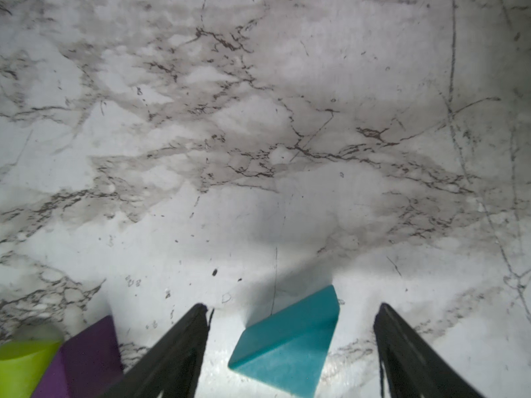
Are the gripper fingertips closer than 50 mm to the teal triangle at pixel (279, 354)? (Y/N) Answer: Y.
